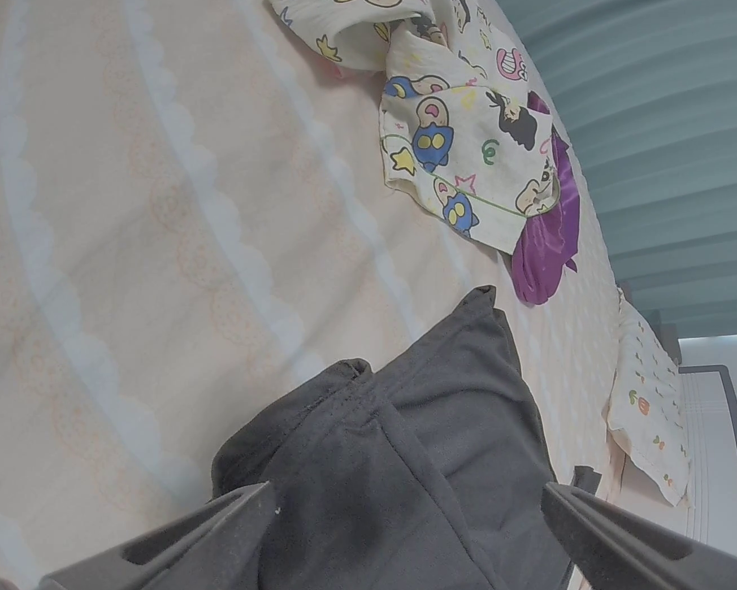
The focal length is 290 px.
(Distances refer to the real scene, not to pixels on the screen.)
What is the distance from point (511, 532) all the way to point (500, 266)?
270mm

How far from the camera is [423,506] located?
14.6 centimetres

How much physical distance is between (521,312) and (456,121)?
205 millimetres

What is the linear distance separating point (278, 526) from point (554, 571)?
467 millimetres

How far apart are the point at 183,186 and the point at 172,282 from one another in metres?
0.046

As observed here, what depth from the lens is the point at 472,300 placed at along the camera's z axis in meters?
0.217

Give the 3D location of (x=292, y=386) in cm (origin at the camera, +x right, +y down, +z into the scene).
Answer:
(-3.7, 4.3, 13.5)

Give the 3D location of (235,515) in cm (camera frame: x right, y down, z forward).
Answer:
(-3.9, 5.8, 6.4)

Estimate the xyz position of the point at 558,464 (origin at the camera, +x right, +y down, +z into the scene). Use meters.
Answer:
(0.262, 0.229, 0.310)

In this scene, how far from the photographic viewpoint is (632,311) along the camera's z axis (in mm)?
831

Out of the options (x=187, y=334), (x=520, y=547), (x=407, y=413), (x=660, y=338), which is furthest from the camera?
(x=660, y=338)

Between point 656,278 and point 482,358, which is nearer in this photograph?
point 482,358

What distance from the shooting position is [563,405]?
34.6 cm

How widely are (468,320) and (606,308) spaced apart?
744 millimetres

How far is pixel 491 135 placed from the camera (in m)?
0.219

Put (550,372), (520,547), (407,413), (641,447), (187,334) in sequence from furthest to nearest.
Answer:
(641,447) > (550,372) > (520,547) > (407,413) > (187,334)

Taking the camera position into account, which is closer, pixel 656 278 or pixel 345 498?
pixel 345 498

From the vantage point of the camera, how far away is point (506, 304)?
27.9 cm

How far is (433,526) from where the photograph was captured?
0.147 meters

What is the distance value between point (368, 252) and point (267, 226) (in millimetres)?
62

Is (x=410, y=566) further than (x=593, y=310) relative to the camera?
No

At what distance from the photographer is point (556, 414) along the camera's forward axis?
32.4 cm

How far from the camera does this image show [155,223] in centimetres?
11.4
